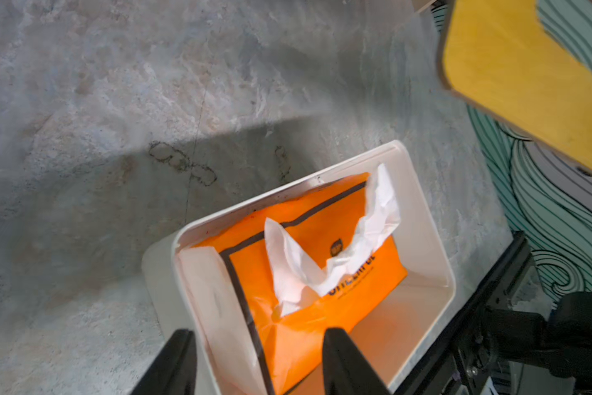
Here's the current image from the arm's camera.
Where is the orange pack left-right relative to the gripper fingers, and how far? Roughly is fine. The left-right offset of the orange pack with respect to the end effector is 4 centimeters right.
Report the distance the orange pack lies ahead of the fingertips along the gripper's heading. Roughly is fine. Measured along the approach axis, the fingertips are short of the orange pack by 9 centimeters.
